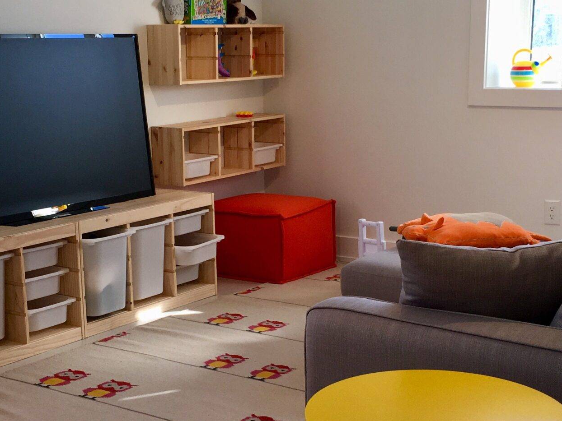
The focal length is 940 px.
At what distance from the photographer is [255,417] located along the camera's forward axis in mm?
3131

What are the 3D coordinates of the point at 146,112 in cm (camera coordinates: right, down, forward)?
(-68, -49, 477)

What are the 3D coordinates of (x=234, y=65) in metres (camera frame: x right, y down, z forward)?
(-0.26, -0.81, 5.37)

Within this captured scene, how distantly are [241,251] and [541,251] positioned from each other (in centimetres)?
311

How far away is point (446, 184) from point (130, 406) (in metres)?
2.55

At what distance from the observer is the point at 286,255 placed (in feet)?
16.3

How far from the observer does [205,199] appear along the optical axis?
4.63 meters

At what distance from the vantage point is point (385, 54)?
529 centimetres

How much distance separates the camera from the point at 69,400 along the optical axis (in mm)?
3301

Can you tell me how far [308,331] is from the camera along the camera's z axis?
2.22m

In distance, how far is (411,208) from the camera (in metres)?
5.33

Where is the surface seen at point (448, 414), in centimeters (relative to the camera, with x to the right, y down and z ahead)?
(30, 36, 166)

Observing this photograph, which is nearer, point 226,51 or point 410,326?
point 410,326

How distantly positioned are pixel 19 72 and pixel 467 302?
2464 millimetres

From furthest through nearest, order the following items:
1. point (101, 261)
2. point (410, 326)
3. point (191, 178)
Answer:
point (191, 178), point (101, 261), point (410, 326)

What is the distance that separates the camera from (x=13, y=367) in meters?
3.68

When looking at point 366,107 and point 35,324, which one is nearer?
point 35,324

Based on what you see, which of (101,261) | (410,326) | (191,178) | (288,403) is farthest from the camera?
(191,178)

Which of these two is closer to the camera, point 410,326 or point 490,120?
point 410,326

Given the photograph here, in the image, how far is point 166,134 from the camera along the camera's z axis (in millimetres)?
4754

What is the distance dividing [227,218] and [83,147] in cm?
112

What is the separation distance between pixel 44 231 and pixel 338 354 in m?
1.96

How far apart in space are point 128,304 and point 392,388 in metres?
2.68
